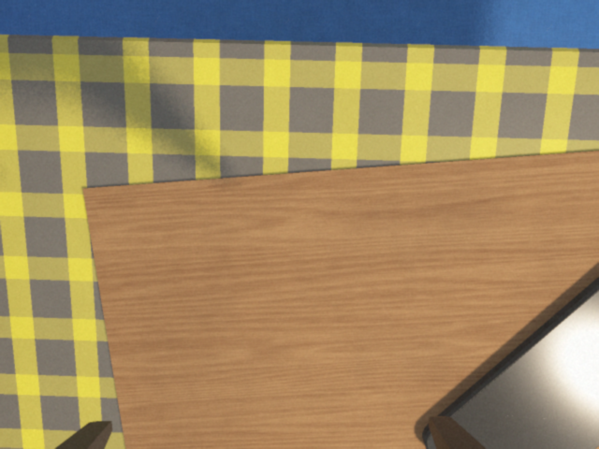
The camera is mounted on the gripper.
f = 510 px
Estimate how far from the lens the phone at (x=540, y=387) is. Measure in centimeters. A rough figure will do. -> Around 28 cm.
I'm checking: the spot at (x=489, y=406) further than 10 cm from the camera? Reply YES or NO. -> YES.
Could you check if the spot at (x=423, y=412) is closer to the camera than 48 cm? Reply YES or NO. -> YES.
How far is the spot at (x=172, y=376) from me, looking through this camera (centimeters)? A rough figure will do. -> The spot at (x=172, y=376) sits about 29 cm away.
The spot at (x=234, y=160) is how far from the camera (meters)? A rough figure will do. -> The depth is 0.27 m.
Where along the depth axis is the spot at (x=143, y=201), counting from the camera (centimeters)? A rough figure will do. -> Approximately 27 cm.
